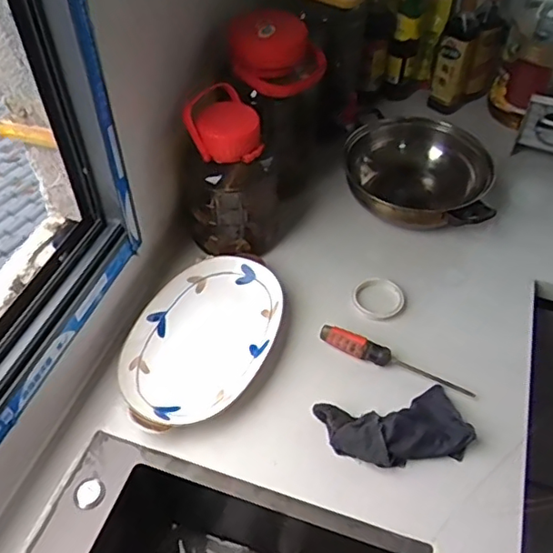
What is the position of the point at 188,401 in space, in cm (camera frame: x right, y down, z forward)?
(-12.0, 17.0, 77.3)

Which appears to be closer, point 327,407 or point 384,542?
point 384,542

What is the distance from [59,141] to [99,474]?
428 mm

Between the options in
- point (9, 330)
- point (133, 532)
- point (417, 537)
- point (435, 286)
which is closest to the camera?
point (417, 537)

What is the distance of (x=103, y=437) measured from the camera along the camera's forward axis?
74.8cm

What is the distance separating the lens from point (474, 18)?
1142mm

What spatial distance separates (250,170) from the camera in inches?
33.63

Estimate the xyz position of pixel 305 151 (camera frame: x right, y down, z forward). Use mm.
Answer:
(52, -227, 1030)

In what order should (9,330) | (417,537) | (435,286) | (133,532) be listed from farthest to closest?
(435,286) > (133,532) > (9,330) > (417,537)

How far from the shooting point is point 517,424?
2.547 feet

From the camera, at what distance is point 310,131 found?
3.303 ft

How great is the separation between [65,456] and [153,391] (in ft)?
0.45

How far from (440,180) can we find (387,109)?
0.903ft

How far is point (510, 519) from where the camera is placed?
679 mm

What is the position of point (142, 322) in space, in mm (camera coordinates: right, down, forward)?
(-198, 68, 838)

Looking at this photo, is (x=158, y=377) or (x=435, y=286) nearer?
(x=158, y=377)

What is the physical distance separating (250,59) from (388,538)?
0.70 metres

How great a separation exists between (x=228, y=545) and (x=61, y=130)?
2.022ft

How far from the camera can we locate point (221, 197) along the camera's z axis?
2.739 ft

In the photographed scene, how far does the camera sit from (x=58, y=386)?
770 millimetres

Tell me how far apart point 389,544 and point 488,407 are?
23.9 centimetres

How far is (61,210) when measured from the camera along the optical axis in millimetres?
888

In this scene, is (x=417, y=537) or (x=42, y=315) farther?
(x=42, y=315)
